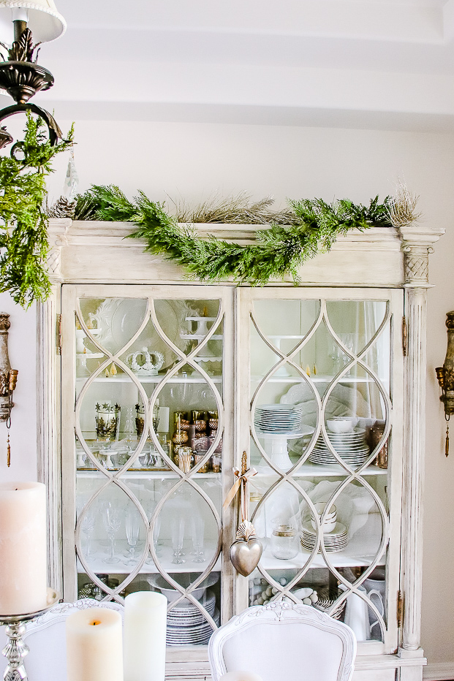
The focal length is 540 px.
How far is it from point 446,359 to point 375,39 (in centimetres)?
132

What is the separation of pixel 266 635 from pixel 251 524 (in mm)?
487

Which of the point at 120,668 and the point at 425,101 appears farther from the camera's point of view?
the point at 425,101

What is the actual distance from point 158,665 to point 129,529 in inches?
48.7

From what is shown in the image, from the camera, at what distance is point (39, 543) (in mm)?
635

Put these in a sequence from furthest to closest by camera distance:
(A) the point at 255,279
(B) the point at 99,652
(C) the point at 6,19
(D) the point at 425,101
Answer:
(D) the point at 425,101, (A) the point at 255,279, (C) the point at 6,19, (B) the point at 99,652

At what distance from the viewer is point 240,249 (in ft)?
5.98

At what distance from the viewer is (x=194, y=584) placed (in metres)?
1.93

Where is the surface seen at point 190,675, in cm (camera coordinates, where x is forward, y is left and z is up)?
(191, 13, -118)

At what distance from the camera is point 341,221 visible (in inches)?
72.5

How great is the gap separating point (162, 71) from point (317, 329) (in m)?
1.21

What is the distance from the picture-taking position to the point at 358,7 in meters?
1.95

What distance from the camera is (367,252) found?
6.28 feet

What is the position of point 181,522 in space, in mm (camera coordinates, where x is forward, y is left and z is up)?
(1943, 162, -649)

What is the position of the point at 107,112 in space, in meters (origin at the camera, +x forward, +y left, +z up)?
(2.28, 0.50, 0.95)

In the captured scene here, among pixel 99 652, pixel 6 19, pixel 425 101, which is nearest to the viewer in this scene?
pixel 99 652

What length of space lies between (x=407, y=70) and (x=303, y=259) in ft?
3.38

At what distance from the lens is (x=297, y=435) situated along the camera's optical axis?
1.96 metres

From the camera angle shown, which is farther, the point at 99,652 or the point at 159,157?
the point at 159,157

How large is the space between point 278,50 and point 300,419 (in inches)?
54.7

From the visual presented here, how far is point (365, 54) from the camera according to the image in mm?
2086

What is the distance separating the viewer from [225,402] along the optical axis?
1913 mm

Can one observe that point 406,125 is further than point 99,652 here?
Yes
